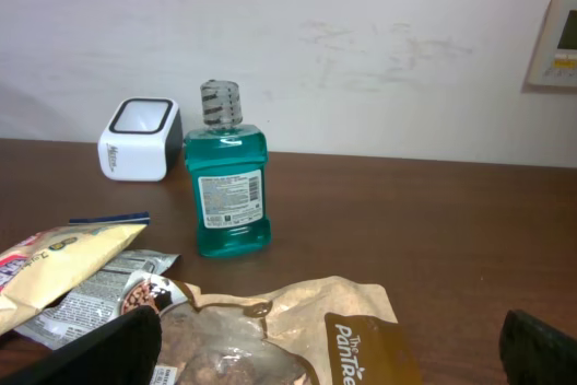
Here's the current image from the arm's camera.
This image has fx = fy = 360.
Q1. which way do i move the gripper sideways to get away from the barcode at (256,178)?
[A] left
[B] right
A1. B

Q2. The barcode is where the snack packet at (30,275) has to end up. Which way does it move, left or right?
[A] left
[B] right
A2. B

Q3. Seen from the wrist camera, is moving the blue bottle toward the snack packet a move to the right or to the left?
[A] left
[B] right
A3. A

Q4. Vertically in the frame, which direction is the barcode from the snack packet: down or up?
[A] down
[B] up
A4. B

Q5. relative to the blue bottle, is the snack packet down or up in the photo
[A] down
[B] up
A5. A

